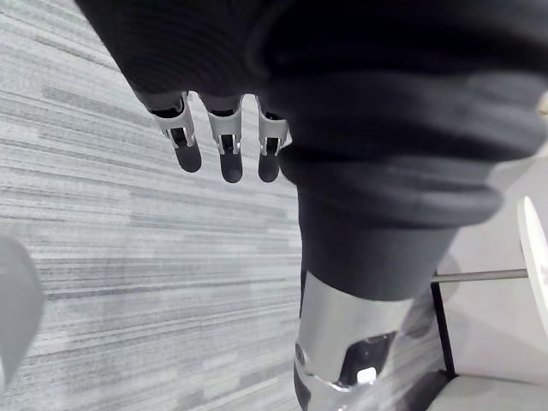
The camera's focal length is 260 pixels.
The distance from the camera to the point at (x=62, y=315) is 47.4 cm.
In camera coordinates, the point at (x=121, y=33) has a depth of 6.4 cm.
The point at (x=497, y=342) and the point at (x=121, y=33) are 195.8 cm apart.
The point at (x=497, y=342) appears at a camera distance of 139.2 cm.
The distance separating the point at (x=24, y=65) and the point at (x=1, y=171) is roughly 22.9 cm.
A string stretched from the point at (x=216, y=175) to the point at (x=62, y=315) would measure 46.0 cm.
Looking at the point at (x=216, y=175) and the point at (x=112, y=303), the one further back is the point at (x=216, y=175).
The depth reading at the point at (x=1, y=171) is 45.7 cm.
